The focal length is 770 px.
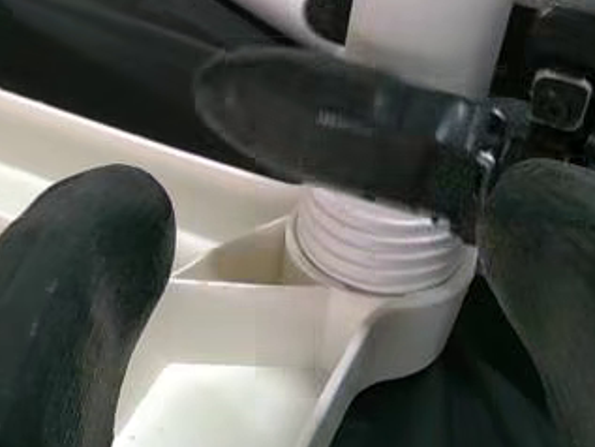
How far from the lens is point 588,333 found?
3.04 inches

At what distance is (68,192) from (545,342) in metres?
0.056

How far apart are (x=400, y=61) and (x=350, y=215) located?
38 mm

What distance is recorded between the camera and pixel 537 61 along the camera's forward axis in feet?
0.520

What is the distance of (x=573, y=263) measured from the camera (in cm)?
8.0

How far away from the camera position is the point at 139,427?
18.4 centimetres

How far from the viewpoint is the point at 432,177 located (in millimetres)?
149

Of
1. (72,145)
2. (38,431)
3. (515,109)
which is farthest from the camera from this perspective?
(72,145)

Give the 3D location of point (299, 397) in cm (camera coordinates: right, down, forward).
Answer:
(0.0, 4.3, 19.6)

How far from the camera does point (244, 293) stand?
0.620 ft

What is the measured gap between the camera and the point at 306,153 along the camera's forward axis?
154 mm

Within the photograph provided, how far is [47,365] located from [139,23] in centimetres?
30.4

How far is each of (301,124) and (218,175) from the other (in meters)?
0.078

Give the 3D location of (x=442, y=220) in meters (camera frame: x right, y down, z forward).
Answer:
(0.030, -0.001, 0.162)

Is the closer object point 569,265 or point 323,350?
point 569,265

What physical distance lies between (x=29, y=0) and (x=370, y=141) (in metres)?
0.259

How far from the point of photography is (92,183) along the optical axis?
0.090 metres

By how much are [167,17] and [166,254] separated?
0.290m

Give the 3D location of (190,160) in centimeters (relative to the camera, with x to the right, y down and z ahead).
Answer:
(-3.2, -1.9, 22.8)

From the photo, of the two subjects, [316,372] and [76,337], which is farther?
[316,372]

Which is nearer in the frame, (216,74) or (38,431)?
(38,431)

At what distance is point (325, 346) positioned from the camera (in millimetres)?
198

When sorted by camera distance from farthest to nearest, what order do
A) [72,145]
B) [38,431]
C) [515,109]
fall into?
[72,145] > [515,109] > [38,431]
